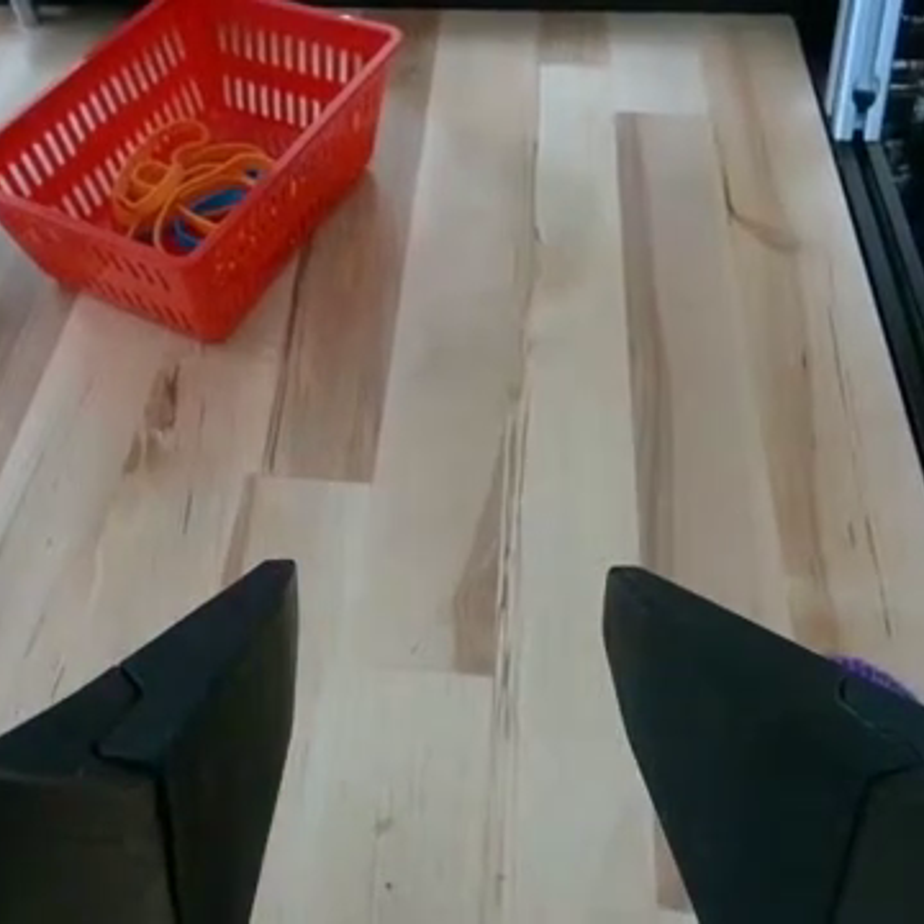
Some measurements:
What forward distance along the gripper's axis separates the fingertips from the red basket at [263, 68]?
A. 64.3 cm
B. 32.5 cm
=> B
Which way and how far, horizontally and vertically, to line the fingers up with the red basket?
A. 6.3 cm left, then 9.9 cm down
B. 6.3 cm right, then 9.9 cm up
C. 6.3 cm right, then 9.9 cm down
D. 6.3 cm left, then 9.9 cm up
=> D
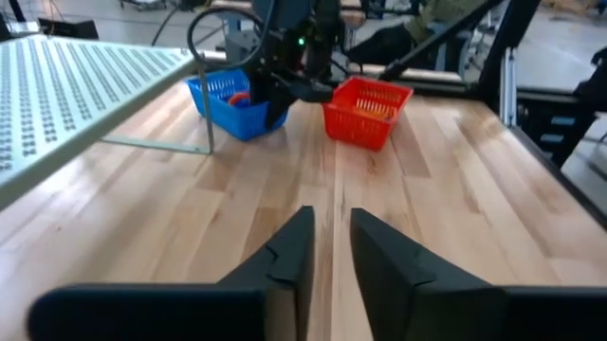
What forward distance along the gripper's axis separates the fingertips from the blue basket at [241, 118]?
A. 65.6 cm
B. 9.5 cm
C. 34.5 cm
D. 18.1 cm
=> C
